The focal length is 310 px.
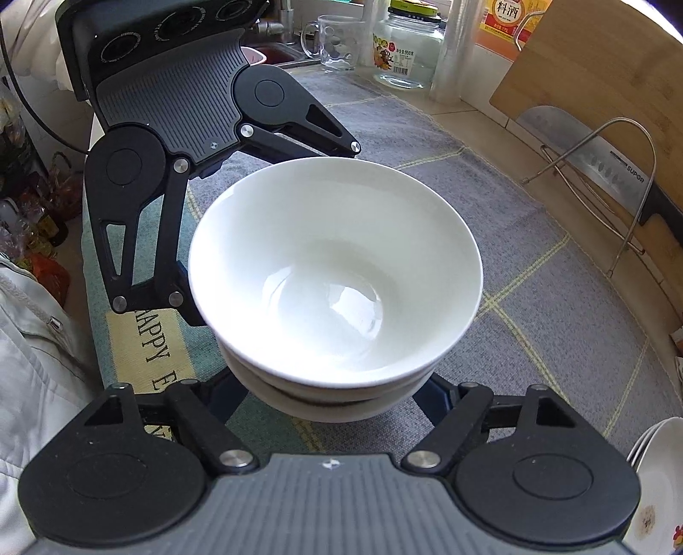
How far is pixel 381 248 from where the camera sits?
14.3cm

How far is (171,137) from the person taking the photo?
0.123 meters

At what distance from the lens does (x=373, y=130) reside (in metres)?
0.316

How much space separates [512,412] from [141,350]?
20.1 cm

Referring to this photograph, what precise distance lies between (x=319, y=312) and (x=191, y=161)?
0.307 feet

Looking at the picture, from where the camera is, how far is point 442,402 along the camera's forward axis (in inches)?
3.97

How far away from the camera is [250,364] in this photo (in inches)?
3.19

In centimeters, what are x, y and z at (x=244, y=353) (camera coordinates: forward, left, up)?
(8.1, 2.3, -1.6)

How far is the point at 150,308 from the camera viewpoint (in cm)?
13.2

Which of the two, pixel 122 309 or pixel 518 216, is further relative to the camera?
pixel 518 216

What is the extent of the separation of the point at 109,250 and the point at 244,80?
109mm

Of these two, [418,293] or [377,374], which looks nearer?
[377,374]

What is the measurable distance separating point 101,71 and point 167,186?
0.233ft

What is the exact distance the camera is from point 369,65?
1.422 feet

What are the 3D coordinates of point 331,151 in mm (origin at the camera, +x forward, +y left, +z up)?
(177, 0, 84)

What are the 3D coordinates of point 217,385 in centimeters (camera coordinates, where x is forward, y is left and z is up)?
(10.8, 4.1, -3.4)

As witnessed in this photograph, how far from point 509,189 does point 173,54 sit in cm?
32.1

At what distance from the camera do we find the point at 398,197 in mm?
133

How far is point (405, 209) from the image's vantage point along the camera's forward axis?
5.23 inches

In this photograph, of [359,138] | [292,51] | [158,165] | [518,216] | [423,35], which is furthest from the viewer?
[292,51]

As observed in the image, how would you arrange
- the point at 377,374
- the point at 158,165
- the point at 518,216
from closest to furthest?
1. the point at 377,374
2. the point at 158,165
3. the point at 518,216

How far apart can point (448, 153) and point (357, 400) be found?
314 mm

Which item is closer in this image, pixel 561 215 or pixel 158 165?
pixel 158 165
